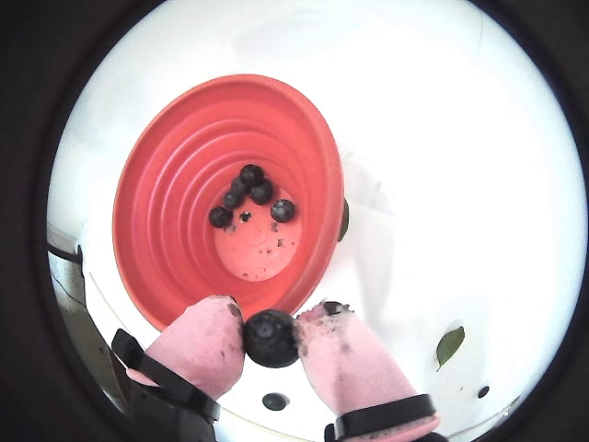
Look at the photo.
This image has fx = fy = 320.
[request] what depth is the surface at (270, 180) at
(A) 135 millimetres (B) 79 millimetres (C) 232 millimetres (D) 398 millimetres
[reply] (C) 232 millimetres
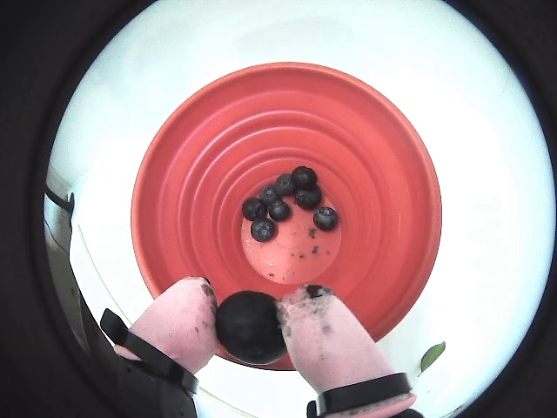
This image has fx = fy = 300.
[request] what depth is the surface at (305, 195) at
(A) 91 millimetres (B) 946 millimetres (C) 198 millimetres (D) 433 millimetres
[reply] (C) 198 millimetres
